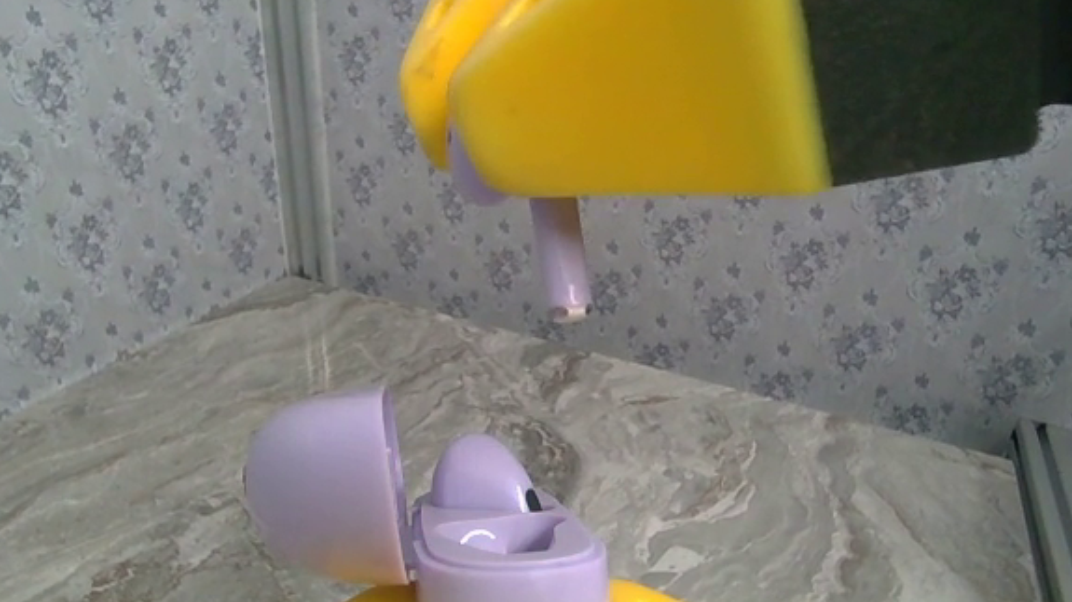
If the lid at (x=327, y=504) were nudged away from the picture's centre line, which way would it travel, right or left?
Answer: left
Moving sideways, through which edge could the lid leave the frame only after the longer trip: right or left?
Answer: right
